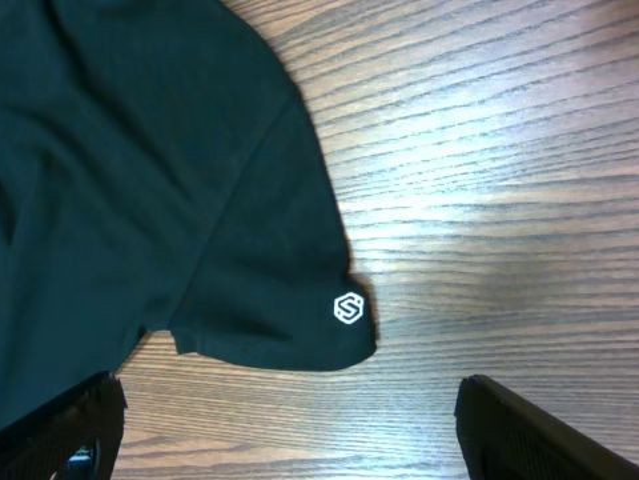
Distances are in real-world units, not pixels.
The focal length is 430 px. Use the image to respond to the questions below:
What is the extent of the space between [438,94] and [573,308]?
0.138 m

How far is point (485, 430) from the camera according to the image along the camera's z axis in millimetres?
84

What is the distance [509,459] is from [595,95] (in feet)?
0.712

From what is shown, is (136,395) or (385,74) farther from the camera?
(136,395)

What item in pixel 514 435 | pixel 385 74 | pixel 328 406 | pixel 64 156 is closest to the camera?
pixel 514 435

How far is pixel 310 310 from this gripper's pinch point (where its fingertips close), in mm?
188

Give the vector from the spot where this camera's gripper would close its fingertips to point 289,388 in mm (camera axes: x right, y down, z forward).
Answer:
(-14, 67, 201)

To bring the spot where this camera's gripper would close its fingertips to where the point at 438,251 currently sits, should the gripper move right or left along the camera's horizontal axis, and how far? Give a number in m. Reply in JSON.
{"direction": "right", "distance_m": 0.076}

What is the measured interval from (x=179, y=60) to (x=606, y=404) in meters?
0.336

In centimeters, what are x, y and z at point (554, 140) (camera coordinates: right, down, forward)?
(12.4, -5.3, 23.6)

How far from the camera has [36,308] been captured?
359mm

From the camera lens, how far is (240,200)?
0.294m

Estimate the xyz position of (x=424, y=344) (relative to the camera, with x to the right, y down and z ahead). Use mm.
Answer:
(62, 63, 266)

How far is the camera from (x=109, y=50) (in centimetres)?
31.7

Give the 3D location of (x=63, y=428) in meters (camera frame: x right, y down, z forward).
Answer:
(-0.042, 0.031, 0.068)

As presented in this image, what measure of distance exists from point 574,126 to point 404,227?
10.2cm

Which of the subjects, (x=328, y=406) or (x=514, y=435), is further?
(x=328, y=406)

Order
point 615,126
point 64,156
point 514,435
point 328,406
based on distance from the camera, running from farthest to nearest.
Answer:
1. point 64,156
2. point 328,406
3. point 615,126
4. point 514,435

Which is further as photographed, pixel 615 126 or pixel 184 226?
pixel 184 226

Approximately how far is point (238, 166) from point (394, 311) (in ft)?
0.459

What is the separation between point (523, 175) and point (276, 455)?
0.242m

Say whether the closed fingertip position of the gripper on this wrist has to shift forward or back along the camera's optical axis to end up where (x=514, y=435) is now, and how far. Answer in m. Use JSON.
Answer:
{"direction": "back", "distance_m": 0.021}

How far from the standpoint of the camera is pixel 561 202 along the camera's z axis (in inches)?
9.36

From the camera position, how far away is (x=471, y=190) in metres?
0.251

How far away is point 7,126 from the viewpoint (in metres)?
0.353

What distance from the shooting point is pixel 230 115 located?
11.45 inches

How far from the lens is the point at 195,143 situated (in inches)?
11.85
